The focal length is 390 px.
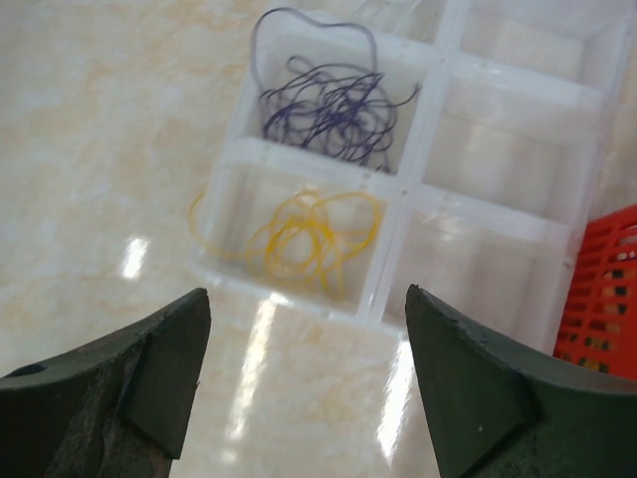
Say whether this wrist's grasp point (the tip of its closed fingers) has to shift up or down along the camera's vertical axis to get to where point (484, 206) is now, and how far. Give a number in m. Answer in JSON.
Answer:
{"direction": "up", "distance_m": 0.050}

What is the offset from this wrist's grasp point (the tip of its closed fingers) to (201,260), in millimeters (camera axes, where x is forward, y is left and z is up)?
(218, 106, 3)

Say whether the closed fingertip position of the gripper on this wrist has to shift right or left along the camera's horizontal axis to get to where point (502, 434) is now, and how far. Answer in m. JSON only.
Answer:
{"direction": "right", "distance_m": 0.039}

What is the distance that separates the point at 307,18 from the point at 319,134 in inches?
4.35

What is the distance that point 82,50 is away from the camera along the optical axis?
1.415ft

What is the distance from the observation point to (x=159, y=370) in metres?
0.098

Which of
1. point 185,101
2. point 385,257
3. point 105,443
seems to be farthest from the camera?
point 185,101

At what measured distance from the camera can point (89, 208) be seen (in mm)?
419

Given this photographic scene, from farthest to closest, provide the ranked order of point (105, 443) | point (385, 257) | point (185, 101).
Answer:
point (185, 101)
point (385, 257)
point (105, 443)

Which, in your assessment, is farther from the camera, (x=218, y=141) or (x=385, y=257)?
(x=218, y=141)

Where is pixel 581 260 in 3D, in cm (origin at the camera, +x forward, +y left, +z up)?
(36.8, -25.1, -1.7)

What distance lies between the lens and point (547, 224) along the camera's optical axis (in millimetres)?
325

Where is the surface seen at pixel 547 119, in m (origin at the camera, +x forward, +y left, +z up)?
(0.374, -0.222, 0.118)

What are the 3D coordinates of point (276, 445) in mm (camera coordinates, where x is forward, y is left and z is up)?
(397, 43, -208)

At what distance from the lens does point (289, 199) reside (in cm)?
40.9

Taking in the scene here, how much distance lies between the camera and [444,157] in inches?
16.22

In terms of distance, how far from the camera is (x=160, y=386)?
98 millimetres

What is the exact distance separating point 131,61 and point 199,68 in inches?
3.04

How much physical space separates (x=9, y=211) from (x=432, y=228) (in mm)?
456

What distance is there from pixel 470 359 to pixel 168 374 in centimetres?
7.7

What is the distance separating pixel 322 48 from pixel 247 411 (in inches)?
14.50

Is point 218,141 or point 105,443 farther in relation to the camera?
point 218,141

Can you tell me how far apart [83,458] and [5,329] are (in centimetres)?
45.7

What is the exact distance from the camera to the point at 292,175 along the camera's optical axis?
0.352 m

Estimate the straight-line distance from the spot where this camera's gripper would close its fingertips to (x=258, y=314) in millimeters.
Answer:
270

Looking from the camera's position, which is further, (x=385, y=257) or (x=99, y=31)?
(x=99, y=31)

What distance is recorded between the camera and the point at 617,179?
0.407m
